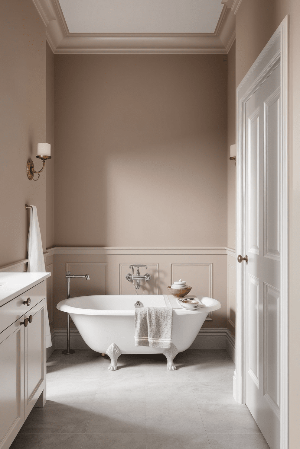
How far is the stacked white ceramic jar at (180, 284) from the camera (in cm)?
351.0
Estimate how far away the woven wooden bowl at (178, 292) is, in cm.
351.0
